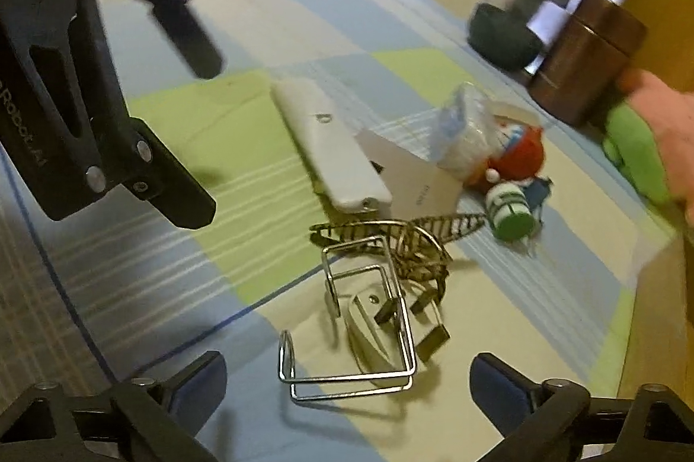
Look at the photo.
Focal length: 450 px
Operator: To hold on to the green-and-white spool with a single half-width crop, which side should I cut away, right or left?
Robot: left
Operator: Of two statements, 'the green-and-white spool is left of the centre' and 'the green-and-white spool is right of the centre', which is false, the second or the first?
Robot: the first
